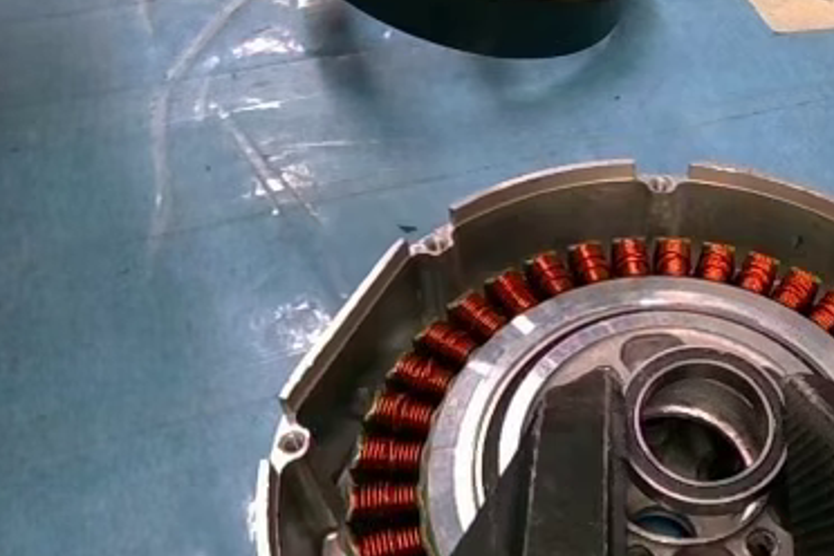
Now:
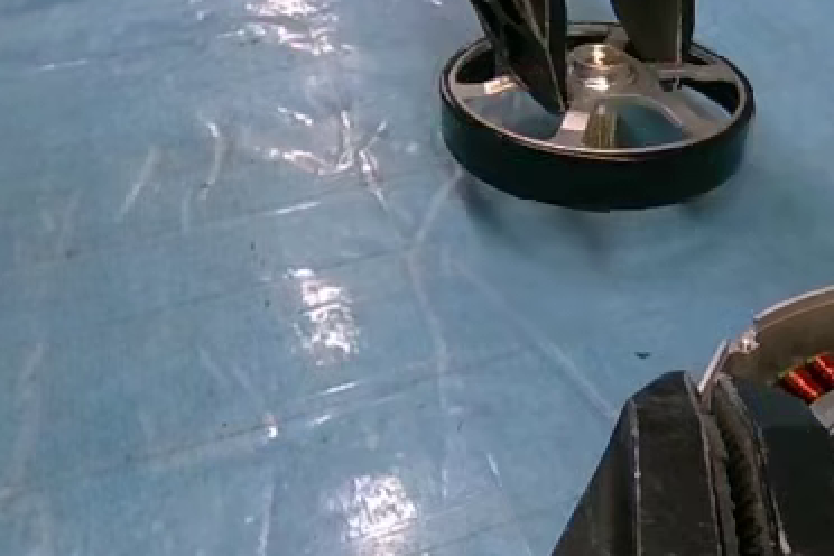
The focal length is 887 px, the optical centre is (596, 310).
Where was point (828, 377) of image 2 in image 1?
[547, 283]
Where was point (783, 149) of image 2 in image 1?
out of view
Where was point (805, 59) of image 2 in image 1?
out of view
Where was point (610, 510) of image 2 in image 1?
on the gripper
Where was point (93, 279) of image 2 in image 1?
out of view
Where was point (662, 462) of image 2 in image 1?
on the gripper
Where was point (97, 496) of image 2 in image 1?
out of view
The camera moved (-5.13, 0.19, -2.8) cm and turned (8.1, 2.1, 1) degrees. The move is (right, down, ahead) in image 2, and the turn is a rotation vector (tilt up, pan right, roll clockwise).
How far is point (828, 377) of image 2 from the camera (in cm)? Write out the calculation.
In image 1: (547, 283)
Lens distortion: small
Without the rotation = (547, 283) rotated by (-8.1, -2.1, -1) degrees = (515, 410)
Disparity in x = 515 − 828 = -313 px
Pixels from centre = 515 − 596 = -81 px
Depth = (focal length × move right − pixels from centre × move ahead) / disparity = (887 × (-5.13) − (-81) × (-2.8)) / (-313) = (-4550.31 − 226.8) / (-313) = -4777.11 / (-313) = 15.3 cm
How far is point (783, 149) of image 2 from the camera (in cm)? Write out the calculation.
In image 1: out of view, so can't triangulate
Depth by eye ≈ 25.9 cm
